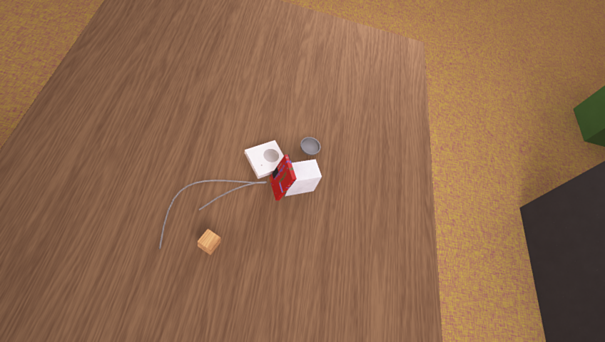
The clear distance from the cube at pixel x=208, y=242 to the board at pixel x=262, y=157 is 0.172 m.
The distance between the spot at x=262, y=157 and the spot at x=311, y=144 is 0.138 m.
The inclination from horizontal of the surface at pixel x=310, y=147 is 0°.
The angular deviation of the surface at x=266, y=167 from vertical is 90°.
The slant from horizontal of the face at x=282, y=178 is 78°.
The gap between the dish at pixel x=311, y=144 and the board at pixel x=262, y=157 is 0.054 m.
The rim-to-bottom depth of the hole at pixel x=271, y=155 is 0.013 m.
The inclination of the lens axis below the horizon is 58°.
